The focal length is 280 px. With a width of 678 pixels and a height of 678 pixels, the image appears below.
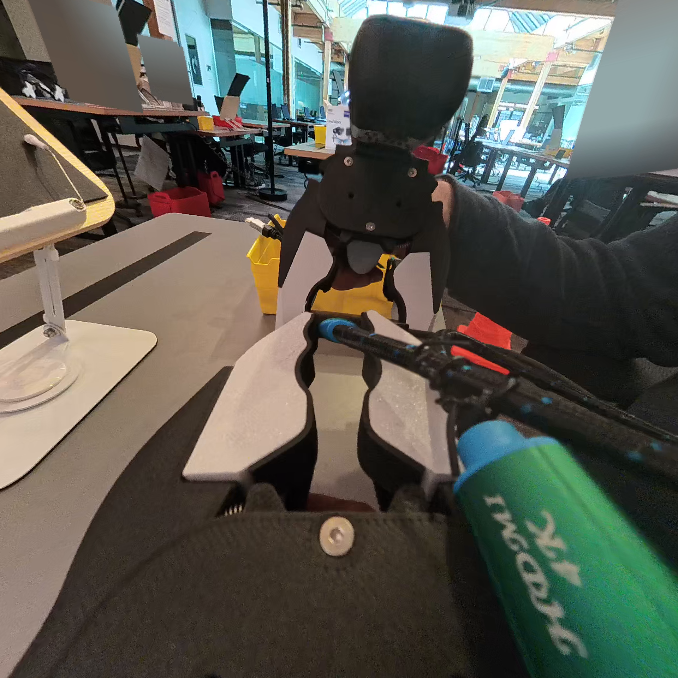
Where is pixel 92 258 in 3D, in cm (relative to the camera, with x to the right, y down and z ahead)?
(-49.7, -16.2, 57.3)

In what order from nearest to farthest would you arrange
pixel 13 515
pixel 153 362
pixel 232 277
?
pixel 13 515, pixel 153 362, pixel 232 277

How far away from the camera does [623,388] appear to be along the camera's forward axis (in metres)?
0.304

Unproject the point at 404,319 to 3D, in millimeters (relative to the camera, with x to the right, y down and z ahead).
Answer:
(44, -13, 193)

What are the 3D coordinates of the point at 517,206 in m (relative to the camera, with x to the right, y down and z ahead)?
(2.283, -1.693, 3.631)

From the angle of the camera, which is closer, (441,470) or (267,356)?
(441,470)

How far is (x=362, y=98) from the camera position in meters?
0.108

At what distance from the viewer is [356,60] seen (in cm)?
10.0

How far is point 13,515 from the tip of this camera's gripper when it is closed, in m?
0.312

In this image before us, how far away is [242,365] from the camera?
0.093 meters

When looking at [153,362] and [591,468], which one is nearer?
[591,468]

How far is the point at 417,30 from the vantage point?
0.307 ft

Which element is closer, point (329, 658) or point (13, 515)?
point (329, 658)

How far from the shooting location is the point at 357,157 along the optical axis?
0.178 m

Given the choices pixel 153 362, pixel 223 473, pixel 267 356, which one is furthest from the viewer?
pixel 153 362

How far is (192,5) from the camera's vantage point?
16.268 feet

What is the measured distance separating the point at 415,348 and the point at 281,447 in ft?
0.145

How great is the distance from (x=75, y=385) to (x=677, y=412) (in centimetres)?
57.9

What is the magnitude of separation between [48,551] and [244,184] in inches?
179.27

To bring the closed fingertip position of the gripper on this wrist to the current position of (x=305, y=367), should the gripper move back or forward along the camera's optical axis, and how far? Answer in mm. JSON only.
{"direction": "back", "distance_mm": 44}

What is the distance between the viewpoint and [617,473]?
0.770 feet

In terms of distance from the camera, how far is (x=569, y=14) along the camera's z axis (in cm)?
438.7

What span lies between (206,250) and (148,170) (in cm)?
333.1

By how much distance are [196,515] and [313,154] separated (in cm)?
189.7

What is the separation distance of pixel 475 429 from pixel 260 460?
0.047 m

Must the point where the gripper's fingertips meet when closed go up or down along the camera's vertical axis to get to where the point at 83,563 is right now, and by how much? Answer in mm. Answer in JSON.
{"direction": "down", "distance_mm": 49}

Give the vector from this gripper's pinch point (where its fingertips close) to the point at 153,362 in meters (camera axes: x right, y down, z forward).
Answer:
(-0.240, 0.041, 0.225)
